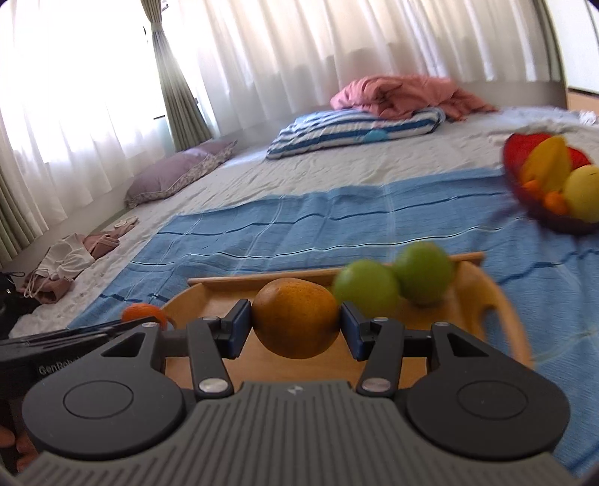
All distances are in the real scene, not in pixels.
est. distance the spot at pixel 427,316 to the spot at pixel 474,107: 1.29 metres
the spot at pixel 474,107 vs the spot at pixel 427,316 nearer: the spot at pixel 427,316
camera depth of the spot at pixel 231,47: 1.37 metres
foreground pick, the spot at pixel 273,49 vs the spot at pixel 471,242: the spot at pixel 471,242
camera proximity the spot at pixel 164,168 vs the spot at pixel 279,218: the spot at pixel 279,218
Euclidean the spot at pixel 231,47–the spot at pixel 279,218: 1.44 metres
